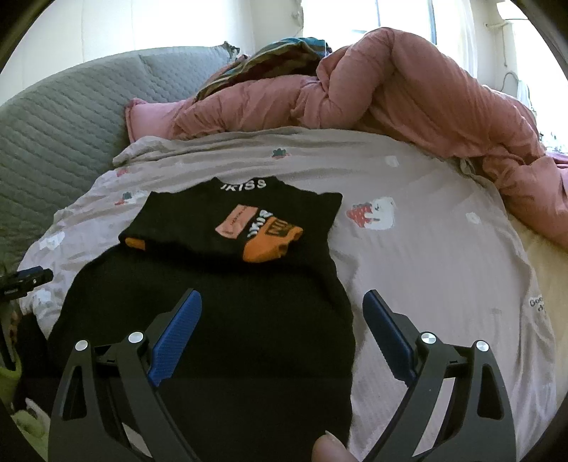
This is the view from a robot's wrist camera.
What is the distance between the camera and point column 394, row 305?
20.8 cm

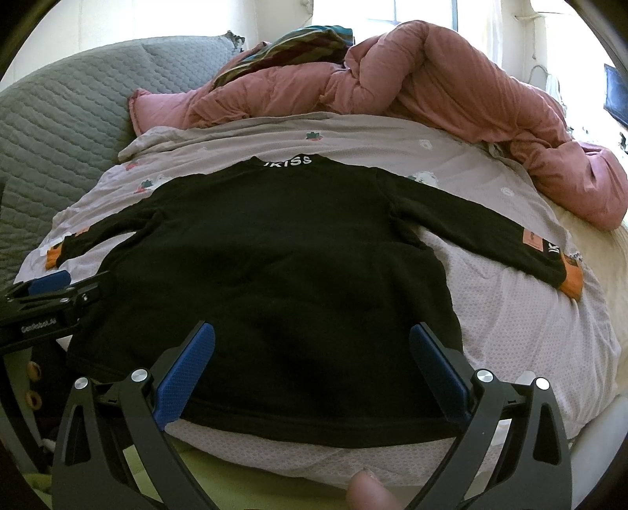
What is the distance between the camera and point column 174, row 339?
18.6 cm

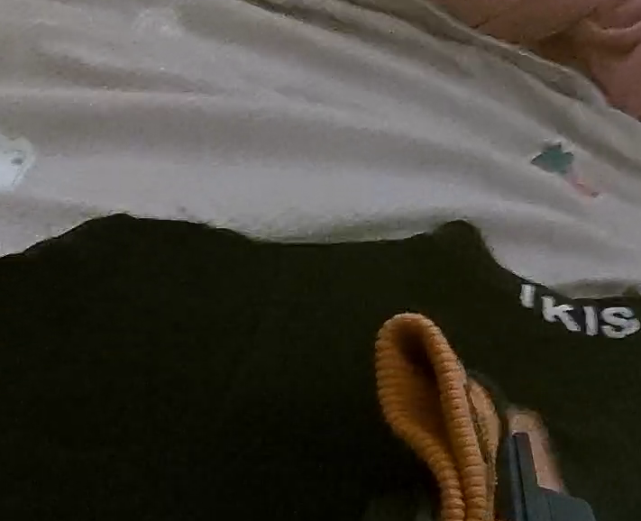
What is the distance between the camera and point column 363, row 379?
19.1 cm

